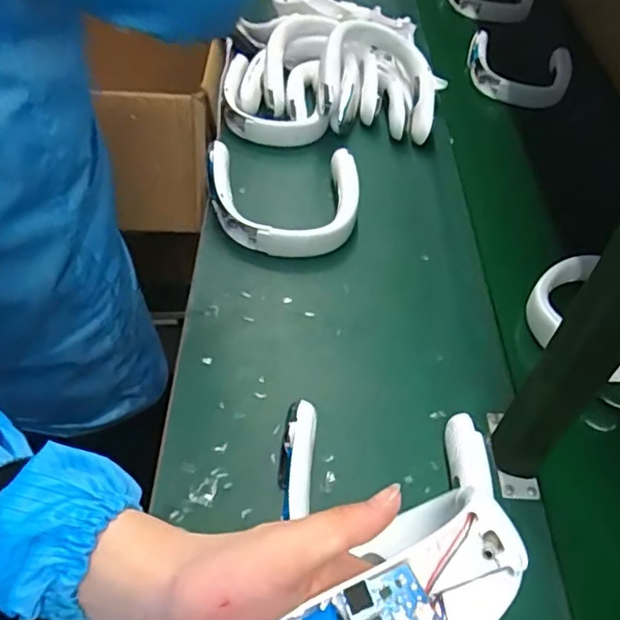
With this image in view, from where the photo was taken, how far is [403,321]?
73.4cm

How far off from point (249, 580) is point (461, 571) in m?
0.098

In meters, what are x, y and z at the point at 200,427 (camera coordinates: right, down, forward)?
(-0.114, 0.125, 0.629)

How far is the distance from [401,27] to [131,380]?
33.28 inches

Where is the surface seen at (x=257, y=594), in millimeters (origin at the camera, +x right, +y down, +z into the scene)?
(-19, 105, 217)

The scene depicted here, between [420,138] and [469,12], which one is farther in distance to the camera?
[469,12]

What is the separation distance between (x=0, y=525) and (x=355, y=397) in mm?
454

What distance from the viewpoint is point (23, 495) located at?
0.250 m

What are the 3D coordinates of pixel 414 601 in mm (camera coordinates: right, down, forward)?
(43, 119, 236)

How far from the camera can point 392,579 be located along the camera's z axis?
23.9 cm

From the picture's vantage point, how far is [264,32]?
42.26 inches

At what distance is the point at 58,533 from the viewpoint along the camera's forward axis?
244 mm

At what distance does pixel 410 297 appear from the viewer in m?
0.766

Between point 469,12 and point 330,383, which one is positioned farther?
point 469,12

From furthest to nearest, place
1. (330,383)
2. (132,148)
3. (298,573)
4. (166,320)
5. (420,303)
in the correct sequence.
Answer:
(166,320), (132,148), (420,303), (330,383), (298,573)

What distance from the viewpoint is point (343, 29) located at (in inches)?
40.58

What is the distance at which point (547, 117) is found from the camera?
109.5cm

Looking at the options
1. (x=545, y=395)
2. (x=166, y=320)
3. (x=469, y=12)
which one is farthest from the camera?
(x=469, y=12)

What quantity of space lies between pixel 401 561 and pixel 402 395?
429mm

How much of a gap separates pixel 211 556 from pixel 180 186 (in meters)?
0.775

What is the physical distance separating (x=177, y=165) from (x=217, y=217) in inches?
6.40

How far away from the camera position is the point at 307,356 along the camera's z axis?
69.4 cm

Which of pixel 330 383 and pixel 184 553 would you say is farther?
pixel 330 383
